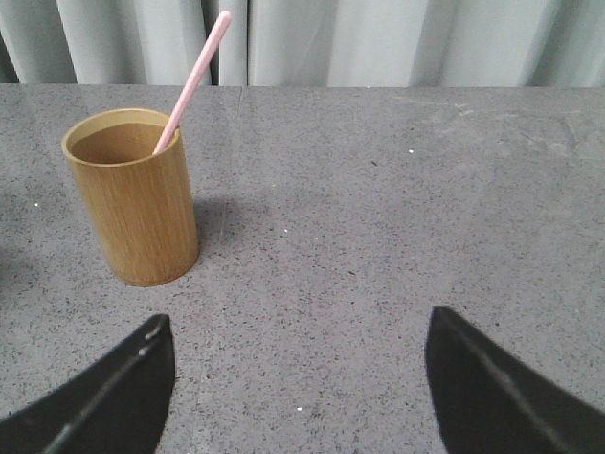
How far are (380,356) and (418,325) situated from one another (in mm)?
46

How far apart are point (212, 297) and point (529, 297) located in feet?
0.89

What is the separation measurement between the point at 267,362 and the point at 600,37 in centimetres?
65.8

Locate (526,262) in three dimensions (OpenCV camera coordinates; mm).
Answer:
(207, 33, 441)

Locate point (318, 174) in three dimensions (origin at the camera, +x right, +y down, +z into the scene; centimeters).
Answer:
(1.8, -5.9, 53.3)

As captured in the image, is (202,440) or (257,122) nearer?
(202,440)

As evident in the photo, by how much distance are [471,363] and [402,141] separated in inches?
20.57

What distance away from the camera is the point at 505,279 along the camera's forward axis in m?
0.43

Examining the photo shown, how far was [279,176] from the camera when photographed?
1.733 ft

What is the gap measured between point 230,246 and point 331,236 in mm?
99

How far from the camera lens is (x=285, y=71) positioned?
2.245 ft

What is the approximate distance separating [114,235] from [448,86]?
0.57 metres

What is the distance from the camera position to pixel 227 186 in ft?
1.68

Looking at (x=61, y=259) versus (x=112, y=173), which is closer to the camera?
(x=112, y=173)

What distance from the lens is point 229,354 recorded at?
36.4 cm

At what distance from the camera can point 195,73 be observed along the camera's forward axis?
1.070ft

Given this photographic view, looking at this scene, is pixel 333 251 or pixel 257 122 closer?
pixel 333 251

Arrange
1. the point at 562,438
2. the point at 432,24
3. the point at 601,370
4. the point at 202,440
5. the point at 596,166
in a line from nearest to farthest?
the point at 562,438 → the point at 202,440 → the point at 601,370 → the point at 596,166 → the point at 432,24

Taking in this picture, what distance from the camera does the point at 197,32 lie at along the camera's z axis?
635 mm

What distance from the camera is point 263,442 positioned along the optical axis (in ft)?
1.04

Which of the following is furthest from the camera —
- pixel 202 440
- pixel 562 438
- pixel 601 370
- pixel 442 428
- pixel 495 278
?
pixel 495 278

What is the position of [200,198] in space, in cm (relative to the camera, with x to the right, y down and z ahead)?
(-10.7, -3.0, 49.5)

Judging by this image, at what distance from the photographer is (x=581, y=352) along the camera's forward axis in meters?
0.37
